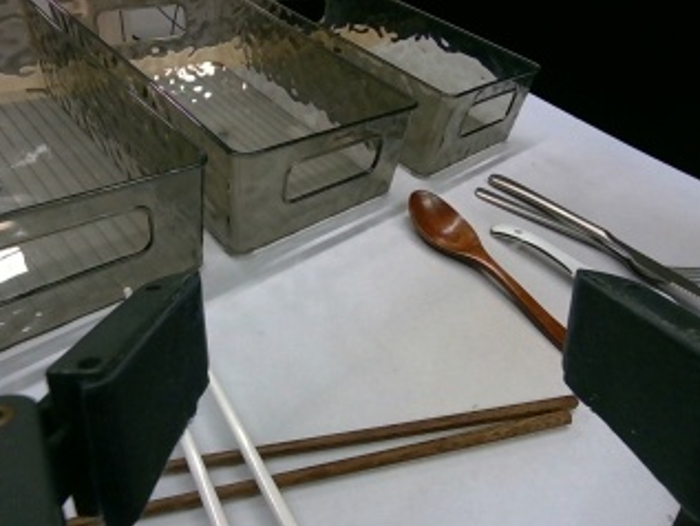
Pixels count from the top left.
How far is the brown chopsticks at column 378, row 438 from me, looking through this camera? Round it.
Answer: 23 cm
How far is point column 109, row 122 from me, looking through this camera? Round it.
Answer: 33 cm
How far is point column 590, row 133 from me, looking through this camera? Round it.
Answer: 55 cm
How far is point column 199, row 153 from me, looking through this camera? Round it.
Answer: 24 cm
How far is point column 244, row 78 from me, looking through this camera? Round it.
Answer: 48 cm
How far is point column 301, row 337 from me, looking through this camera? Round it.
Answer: 27 cm
